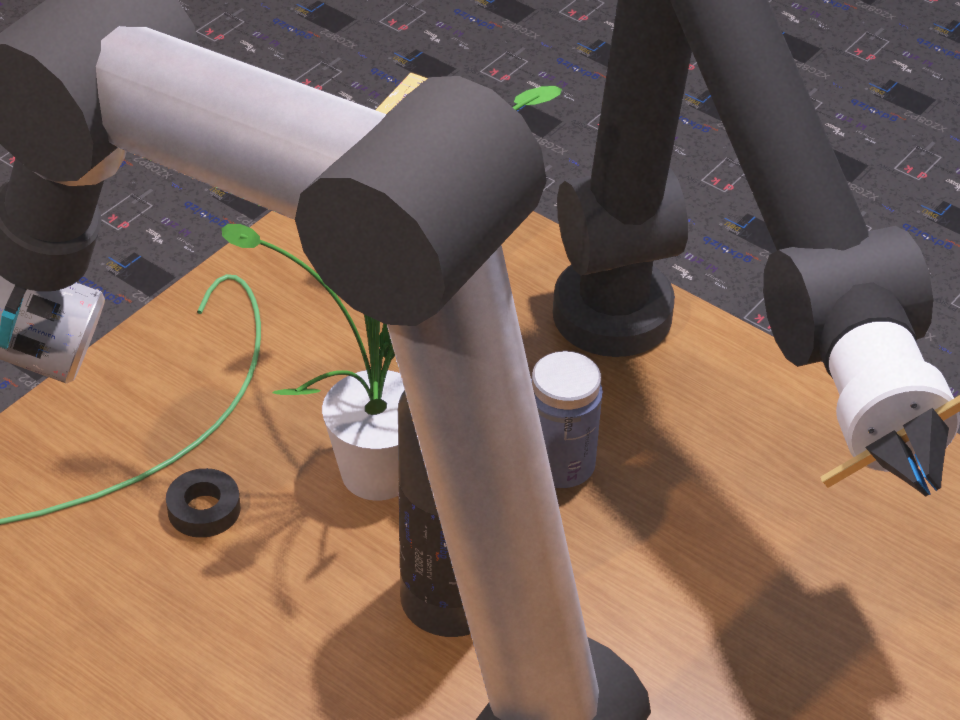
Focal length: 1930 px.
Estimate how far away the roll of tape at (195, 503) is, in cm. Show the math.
Real span ≈ 6.3 cm
Edge pixels: (167, 508), (239, 497)
Apparent span = √((239 - 167)² + (508 - 497)²) = 73 px
Depth = focal length × real span / apparent span = 1930 × 6.3 / 73 = 166.6 cm
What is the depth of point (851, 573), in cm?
167.2
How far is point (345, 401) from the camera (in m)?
1.687
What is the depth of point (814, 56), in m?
3.266
